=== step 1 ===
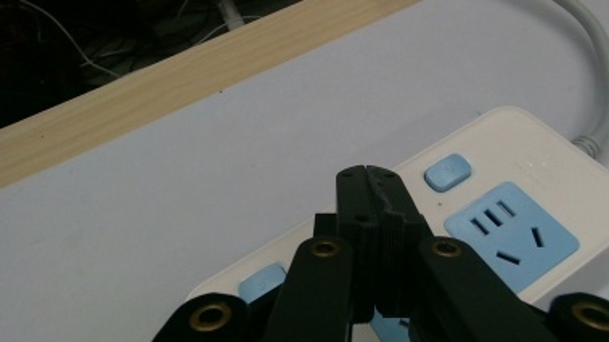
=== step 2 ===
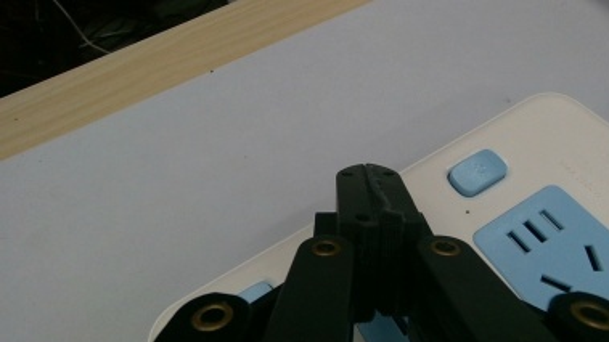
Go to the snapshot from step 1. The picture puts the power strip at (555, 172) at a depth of 5 in.
